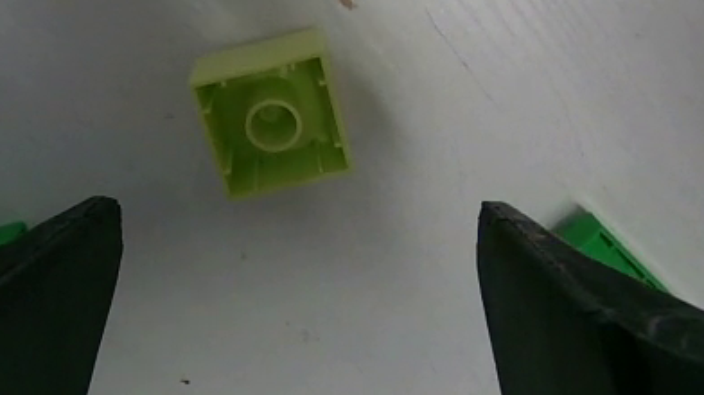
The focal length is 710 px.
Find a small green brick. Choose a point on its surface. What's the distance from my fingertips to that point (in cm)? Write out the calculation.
Where the fingertips would meet: at (295, 215), depth ≈ 14.9 cm
Small green brick: at (268, 106), depth ≈ 16.8 cm
Forward = object depth − fingertip depth = 16.8 − 14.9 = 1.9 cm
Right of the fingertips ≈ -0.7 cm
Down from the fingertips ≈ -2.4 cm
Distance = √(forward² + right² + down²) = √(1.9² + (-0.7)² + (-2.4)²) = 3.1 cm
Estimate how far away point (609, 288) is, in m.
0.095
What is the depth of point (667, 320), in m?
0.083
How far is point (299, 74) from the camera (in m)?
0.164
